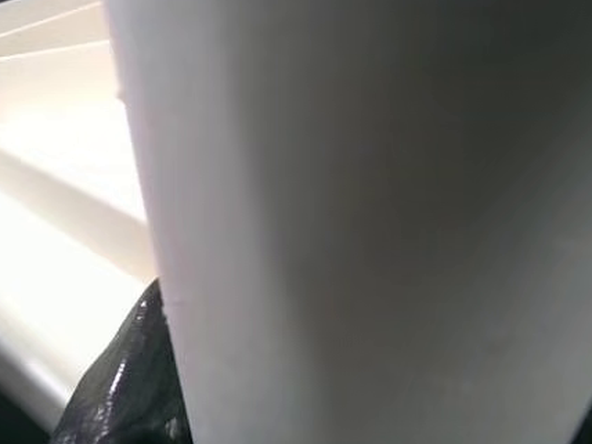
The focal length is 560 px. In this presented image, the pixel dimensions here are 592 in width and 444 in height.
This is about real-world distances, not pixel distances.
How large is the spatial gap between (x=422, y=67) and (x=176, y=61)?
25 millimetres

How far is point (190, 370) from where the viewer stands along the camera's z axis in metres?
0.064

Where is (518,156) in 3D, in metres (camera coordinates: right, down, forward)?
(0.020, -0.006, 0.050)

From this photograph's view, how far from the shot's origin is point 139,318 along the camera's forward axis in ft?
0.224

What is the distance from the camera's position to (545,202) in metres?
0.053

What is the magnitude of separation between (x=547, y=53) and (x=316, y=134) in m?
0.020

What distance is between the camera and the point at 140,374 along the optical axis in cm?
6.3

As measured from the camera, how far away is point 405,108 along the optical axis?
4.8 cm

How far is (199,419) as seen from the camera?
0.064 m

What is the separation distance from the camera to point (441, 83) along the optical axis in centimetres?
4.6

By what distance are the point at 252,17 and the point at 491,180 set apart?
0.026 metres

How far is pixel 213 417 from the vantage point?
0.063 meters

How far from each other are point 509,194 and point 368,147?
1.4 cm

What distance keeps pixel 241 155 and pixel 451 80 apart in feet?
0.067

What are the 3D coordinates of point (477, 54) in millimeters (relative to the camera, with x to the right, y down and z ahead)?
(15, -14, 45)

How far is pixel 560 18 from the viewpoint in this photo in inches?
1.73

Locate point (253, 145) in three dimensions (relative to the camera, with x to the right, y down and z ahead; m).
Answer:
(-0.004, -0.007, 0.053)
